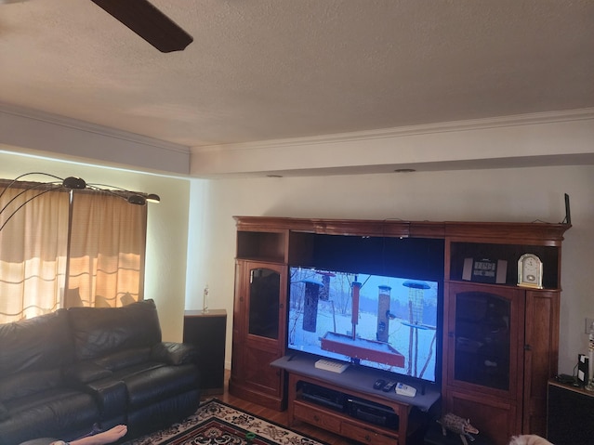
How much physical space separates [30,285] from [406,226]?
11.1ft

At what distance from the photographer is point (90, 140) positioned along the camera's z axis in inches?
131

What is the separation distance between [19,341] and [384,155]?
3222 millimetres

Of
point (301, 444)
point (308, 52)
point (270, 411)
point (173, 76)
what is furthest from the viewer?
point (270, 411)

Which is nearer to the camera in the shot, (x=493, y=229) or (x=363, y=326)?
(x=493, y=229)

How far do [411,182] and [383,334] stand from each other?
4.51 ft

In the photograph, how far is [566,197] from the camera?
271 cm

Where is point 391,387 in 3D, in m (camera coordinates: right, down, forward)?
(0.76, 1.32, 3.03)

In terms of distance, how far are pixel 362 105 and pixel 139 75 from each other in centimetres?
134

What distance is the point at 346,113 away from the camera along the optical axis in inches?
104

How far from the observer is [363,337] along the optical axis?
3.28 metres

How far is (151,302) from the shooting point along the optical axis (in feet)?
13.2

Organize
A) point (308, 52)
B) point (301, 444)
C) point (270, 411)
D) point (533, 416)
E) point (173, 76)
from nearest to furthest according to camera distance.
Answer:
point (308, 52), point (173, 76), point (533, 416), point (301, 444), point (270, 411)

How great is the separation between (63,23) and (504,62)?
1.93m

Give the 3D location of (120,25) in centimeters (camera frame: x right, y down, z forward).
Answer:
(-72, -81, 155)

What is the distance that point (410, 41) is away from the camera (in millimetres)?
1597

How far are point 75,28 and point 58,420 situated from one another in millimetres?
2525

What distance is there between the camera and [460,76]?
1937 millimetres

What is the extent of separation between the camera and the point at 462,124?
272cm

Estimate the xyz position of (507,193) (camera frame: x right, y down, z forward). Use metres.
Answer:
(1.70, -0.23, 3.05)

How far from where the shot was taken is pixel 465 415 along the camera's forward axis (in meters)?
2.85

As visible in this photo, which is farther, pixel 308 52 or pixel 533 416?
pixel 533 416

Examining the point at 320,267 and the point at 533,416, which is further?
the point at 320,267
